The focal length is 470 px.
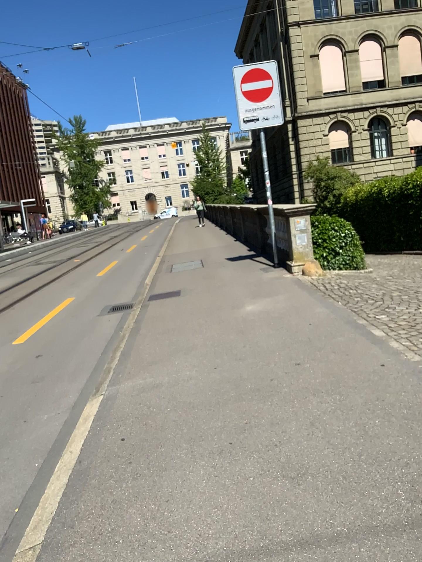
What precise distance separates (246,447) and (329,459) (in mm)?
474

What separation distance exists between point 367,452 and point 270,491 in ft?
1.87

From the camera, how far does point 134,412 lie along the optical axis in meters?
3.32

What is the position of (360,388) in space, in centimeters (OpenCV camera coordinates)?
(99, 73, 313)

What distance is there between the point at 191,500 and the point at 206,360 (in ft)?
6.19

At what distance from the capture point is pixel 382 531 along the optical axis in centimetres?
188

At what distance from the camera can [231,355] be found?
13.6ft

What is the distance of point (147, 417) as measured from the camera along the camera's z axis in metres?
3.23

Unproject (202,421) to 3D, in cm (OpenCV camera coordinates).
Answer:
(-6, 92, 306)

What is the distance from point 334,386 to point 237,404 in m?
0.67

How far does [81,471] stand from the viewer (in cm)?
270

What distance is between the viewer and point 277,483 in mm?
2293

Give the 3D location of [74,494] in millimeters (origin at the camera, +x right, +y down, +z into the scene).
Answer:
(-726, 1138, 2496)

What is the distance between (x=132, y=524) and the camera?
2.17m

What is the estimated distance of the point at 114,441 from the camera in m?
2.97

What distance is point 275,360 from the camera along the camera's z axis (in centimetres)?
389
